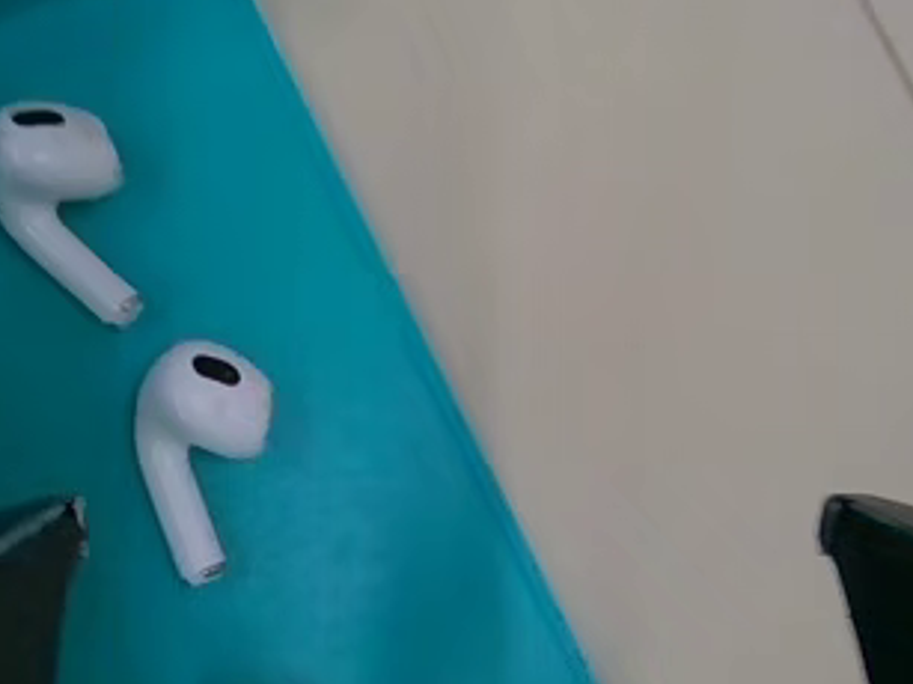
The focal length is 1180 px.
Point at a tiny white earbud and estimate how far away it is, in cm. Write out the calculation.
Position in the image: (203, 399)
Edges: (164, 534), (224, 348)
Span in pixels = √((224 − 164)² + (534 − 348)²) = 195 px
Actual span ≈ 3.4 cm
Distance from the camera = focal length × actual span / span in pixels = 1180 × 3.4 / 195 = 20.6 cm
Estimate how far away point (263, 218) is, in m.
0.219
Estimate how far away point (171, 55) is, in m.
0.216
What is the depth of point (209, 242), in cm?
21.7
